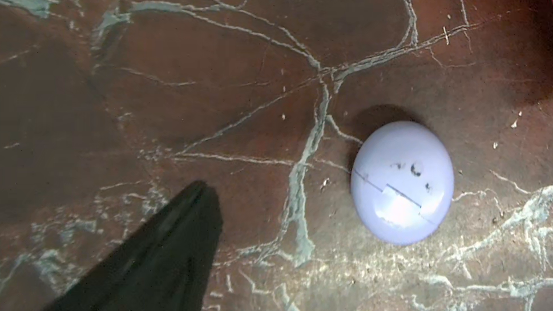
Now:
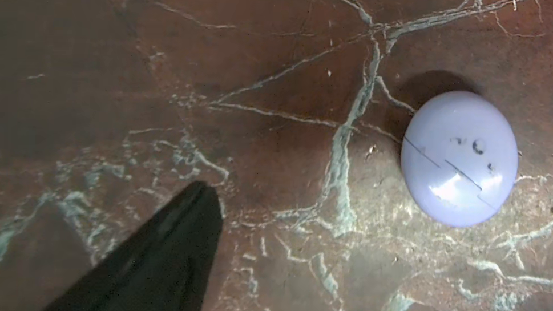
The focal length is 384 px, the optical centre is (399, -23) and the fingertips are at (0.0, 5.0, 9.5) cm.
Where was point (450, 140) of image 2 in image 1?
[390, 166]
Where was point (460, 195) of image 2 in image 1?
[402, 215]
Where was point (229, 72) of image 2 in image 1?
[192, 124]
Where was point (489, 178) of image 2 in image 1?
[428, 196]
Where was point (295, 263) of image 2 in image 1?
[260, 295]
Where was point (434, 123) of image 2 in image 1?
[376, 152]
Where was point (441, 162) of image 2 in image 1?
[383, 187]
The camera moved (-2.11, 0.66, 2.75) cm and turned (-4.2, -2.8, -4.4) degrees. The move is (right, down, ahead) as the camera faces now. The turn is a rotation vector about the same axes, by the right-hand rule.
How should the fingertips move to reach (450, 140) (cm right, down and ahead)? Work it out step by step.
Same point in image 1: (390, 166)
Lens distortion: small
Corrected for the turn = (390, 166) rotated by (4.2, 2.8, 4.4) degrees = (396, 132)
Parallax in x = 396 - 450 = -54 px
Pixels from centre = 396 - 399 = -3 px
Depth = (focal length * move right - pixels from centre * move ahead) / parallax = (384 * (-2.11) - (-3) * 2.75) / (-54) = (-810.24 - (-8.25)) / (-54) = -801.99 / (-54) = 14.9 cm
Right of the camera ≈ 2.0 cm
Down from the camera ≈ 5.9 cm
From the fingertips = (right, down, depth) - fingertips = (2.0, 5.9, 14.9) - (0.0, 5.0, 9.5) = (2.0, 0.9, 5.4) cm
Between the fingers? no
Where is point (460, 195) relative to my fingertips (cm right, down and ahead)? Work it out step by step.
Same point in image 1: (402, 215)
Lens distortion: small
Corrected for the turn = (402, 215) rotated by (4.2, 2.8, 4.4) degrees = (404, 178)
Parallax in x = 404 - 460 = -56 px
Pixels from centre = 404 - 399 = 5 px
Depth = (focal length * move right - pixels from centre * move ahead) / parallax = (384 * (-2.11) - 5 * 2.75) / (-56) = (-810.24 - 13.75) / (-56) = -823.99 / (-56) = 14.7 cm
Right of the camera ≈ 2.3 cm
Down from the camera ≈ 7.8 cm
From the fingertips = (right, down, depth) - fingertips = (2.3, 7.8, 14.7) - (0.0, 5.0, 9.5) = (2.3, 2.8, 5.2) cm
Between the fingers? no
